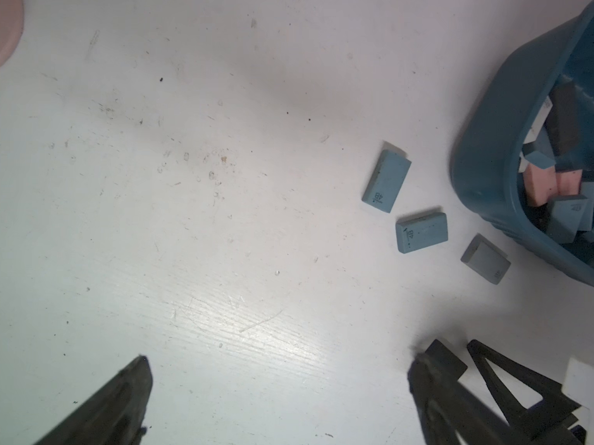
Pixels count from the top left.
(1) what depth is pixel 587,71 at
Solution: Approximately 0.239 m.
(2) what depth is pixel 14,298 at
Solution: Approximately 0.179 m.
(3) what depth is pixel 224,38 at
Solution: Approximately 0.184 m.
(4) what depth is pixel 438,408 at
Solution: Approximately 0.082 m.
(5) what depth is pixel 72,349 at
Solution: Approximately 0.195 m.
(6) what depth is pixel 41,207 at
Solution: Approximately 0.174 m.
